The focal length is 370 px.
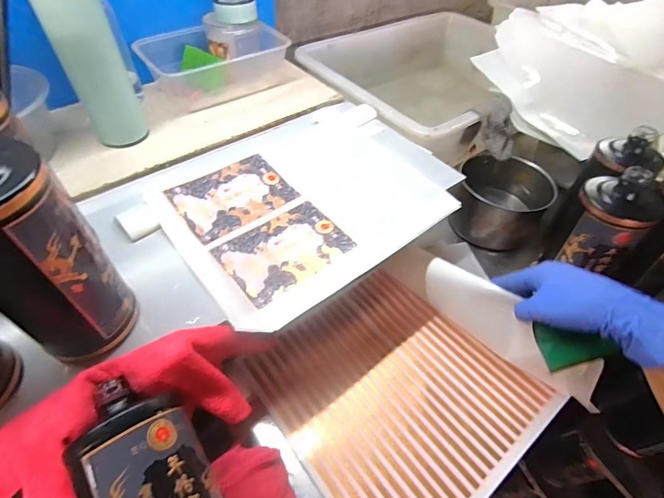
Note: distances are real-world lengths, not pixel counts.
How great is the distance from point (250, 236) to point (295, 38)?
519 millimetres

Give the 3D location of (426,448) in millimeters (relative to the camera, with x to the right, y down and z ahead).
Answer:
(99, 209, 390)

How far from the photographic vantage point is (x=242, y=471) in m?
0.325

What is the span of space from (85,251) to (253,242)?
16.3cm

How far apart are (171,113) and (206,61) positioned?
10.1 cm

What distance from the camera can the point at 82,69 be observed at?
1.397 feet

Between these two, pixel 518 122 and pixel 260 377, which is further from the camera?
pixel 518 122

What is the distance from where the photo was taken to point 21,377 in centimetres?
30.7

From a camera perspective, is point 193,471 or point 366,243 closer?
point 193,471

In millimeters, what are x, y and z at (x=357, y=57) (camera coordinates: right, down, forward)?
(54, -408, 791)

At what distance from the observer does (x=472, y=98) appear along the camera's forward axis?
0.851 meters

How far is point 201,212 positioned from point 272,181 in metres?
0.096

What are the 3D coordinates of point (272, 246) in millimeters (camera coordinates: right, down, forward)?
(-65, -3, 403)

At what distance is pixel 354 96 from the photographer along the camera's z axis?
23.91 inches

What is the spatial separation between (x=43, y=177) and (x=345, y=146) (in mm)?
374

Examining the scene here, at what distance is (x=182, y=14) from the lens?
0.582 metres

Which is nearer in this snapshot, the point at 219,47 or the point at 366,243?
the point at 366,243

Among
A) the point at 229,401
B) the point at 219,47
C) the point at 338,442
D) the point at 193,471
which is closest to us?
the point at 193,471

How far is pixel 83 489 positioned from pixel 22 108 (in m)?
0.435

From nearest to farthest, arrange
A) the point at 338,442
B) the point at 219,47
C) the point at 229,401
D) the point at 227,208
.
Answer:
the point at 229,401 → the point at 338,442 → the point at 227,208 → the point at 219,47

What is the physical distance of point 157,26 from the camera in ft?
1.848

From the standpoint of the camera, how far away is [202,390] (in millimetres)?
316

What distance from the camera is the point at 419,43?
89.9cm
